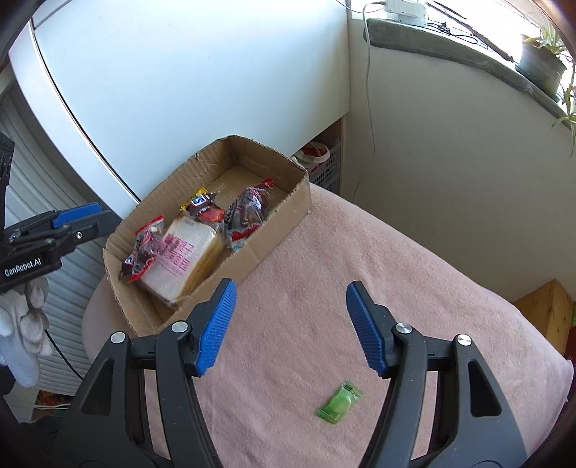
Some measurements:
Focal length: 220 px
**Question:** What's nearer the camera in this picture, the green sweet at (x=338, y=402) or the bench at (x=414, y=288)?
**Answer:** The green sweet.

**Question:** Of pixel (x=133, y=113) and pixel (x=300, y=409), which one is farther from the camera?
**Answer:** Pixel (x=133, y=113).

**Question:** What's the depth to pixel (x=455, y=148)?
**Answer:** About 0.428 m.

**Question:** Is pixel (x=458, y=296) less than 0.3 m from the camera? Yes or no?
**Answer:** Yes.

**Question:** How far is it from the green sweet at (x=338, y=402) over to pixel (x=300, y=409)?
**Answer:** About 0.038 m.

